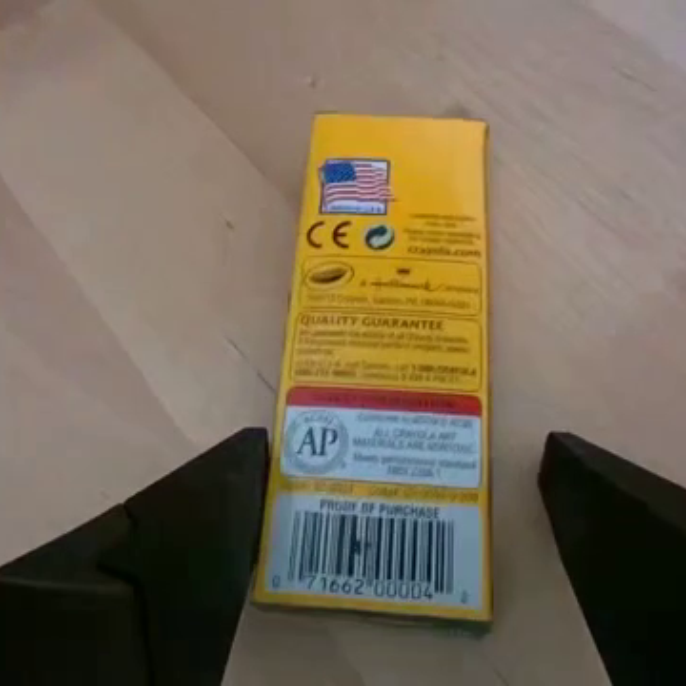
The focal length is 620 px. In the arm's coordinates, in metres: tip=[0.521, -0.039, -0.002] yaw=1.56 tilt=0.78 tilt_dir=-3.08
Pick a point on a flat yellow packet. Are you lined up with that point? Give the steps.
Flat yellow packet: pixel (387, 343)
Spot straight below the gripper: (403, 456)
Error right in the picture ≈ -0.002 m
Error up in the picture ≈ 0.020 m
Picture right, in the arm's axes = (cos(yaw), sin(yaw)) = (cos(1.56), sin(1.56)) = (0.011, 1.000)
Picture up, in the arm's axes = (-sin(yaw), cos(yaw)) = (-1.000, 0.011)
Move = error right × picture right + error up × picture up = -0.002 × (0.011, 1.000) + 0.020 × (-1.000, 0.011) = (-0.020, -0.002) m
Target = tip + move = (0.521, -0.039) + (-0.020, -0.002) = (0.501, -0.041) m
Length of the move = √((-0.020)² + (-0.002)²) = 0.02010 m
Lined up (within 0.02 m)? 0.02010 ≥ 0.02, so no
